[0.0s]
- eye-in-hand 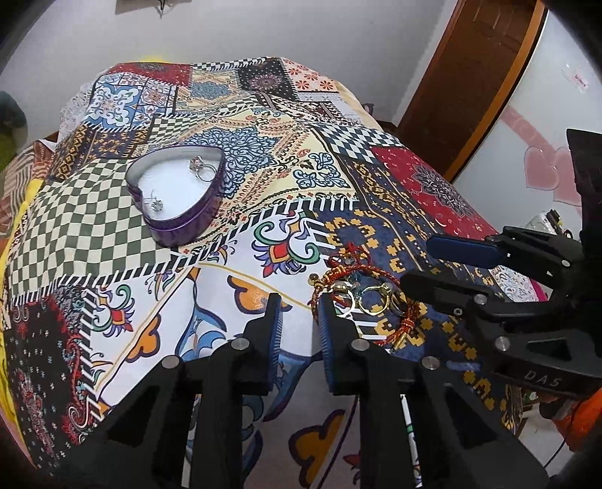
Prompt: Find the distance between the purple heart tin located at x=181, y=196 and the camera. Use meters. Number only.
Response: 0.170

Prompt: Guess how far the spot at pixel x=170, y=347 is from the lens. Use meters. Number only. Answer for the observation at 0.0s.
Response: 0.121

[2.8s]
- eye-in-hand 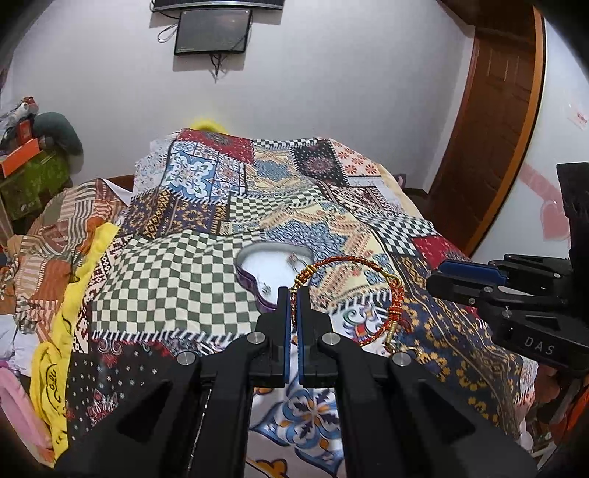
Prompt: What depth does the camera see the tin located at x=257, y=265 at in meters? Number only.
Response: 0.282

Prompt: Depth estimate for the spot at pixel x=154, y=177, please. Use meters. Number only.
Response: 0.449

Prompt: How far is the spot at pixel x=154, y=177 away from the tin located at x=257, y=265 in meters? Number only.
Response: 0.376

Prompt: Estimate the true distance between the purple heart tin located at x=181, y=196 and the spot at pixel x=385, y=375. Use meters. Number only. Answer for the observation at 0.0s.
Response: 0.185

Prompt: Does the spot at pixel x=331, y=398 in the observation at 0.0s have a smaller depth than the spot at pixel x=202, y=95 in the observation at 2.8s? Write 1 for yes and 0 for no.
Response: 1

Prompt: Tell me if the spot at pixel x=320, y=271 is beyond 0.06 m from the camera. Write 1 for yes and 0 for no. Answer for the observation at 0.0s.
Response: 1

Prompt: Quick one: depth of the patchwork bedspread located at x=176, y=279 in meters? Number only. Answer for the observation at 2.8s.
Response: 0.254

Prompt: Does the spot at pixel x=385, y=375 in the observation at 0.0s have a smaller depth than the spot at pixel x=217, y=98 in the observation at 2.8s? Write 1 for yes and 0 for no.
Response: 1

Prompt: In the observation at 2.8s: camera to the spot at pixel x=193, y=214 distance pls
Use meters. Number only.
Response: 0.416

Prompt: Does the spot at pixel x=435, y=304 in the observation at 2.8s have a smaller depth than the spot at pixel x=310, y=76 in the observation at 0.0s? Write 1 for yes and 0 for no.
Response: 1

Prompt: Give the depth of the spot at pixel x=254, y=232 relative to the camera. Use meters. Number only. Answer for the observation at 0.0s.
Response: 0.159

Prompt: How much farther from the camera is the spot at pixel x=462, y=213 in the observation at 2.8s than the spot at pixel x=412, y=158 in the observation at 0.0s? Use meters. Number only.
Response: 1.216

